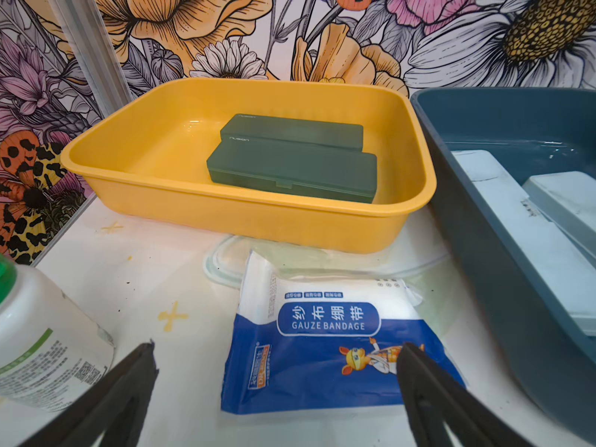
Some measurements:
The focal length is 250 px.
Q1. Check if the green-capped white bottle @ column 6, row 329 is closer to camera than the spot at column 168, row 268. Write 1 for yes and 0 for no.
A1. 1

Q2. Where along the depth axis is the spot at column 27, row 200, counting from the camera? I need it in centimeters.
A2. The depth is 27.1 cm.

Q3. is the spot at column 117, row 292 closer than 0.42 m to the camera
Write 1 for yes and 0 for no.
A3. 1

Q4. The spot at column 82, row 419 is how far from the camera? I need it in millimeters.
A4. Roughly 59 mm from the viewpoint.

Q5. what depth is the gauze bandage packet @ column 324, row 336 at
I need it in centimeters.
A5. It's about 15.4 cm away.

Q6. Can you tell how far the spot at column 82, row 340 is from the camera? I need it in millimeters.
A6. It's 142 mm away.

